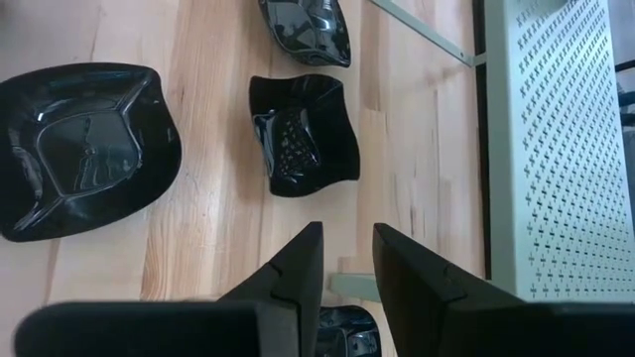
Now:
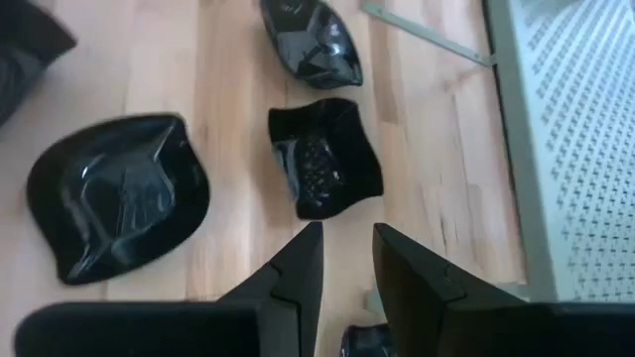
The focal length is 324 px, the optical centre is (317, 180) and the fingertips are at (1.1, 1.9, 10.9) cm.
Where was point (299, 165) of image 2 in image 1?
[276, 142]
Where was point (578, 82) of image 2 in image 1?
[557, 88]
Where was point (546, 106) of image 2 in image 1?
[526, 106]
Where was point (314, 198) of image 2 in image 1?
[288, 176]
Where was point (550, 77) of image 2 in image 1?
[532, 79]
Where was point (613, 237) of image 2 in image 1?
[569, 238]
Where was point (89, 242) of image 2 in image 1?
[41, 199]
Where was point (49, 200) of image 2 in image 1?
out of view
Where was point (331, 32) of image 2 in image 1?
[324, 6]
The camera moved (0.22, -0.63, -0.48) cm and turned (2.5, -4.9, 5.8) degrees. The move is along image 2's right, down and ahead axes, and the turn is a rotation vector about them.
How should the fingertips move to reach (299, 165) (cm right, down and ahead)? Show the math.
In image 1: (276, 142)
Lens distortion: small
With the camera's turn undone = (276, 142) rotated by (-2.5, 4.9, -5.8) degrees = (301, 159)
Parallax in y = 159 - 165 = -6 px, too small to triangulate
Depth ~ 24.8 cm
Right of the camera = (x - centre x) * depth / focal length = (299 - 317) * 24.8 / 324 = -1.4 cm
Down from the camera = (y - centre y) * depth / focal length = (165 - 180) * 24.8 / 324 = -1.1 cm
From the fingertips = (right, down, depth) - fingertips = (-1.4, -1.1, 24.8) - (1.1, 1.9, 10.9) = (-2.5, -3.0, 13.9) cm
Would the fingertips close on that exact spot? no
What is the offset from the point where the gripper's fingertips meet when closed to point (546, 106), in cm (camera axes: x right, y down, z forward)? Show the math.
In image 1: (526, 106)
Lens distortion: small, but the parallax is too slight for a reliable depth
Depth ~ 18.7 cm
Right of the camera ~ 13.4 cm
Down from the camera ~ -4.3 cm
From the fingertips = (right, down, depth) - fingertips = (13.4, -4.3, 18.7) - (1.1, 1.9, 10.9) = (12.3, -6.2, 7.8) cm
Would the fingertips close on that exact spot? no
